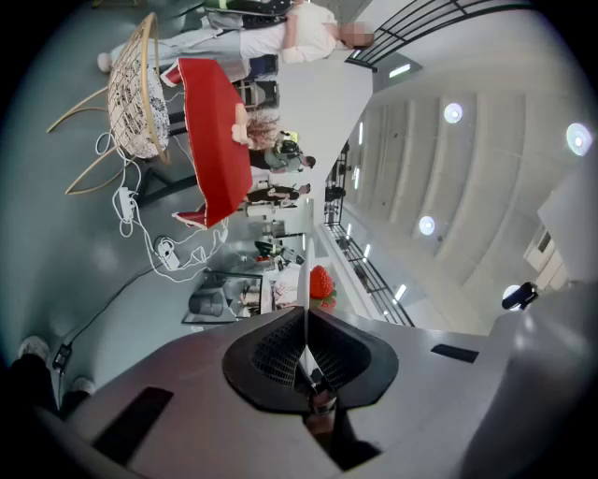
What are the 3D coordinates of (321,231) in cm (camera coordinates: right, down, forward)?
(89.6, -31.6, 618.6)

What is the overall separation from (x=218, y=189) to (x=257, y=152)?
87.11 inches

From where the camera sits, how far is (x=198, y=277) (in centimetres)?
131.0

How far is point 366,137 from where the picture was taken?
6.407m

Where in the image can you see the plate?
(304, 272)

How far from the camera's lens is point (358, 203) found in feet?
27.407

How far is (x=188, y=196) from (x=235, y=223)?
1573 mm

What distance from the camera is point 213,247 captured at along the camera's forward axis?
1728 mm

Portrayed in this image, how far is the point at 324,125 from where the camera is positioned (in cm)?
313.7

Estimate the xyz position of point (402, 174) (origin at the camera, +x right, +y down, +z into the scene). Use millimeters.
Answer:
(4239, -2711, 4922)

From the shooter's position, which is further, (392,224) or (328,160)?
(392,224)

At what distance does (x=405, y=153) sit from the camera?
14.613 ft

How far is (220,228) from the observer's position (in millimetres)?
1999

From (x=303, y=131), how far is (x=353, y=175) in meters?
5.560

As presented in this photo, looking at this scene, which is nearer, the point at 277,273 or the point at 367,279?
the point at 277,273

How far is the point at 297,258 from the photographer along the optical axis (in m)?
2.023

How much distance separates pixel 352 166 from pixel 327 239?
16.087 feet

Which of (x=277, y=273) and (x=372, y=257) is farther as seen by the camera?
(x=372, y=257)
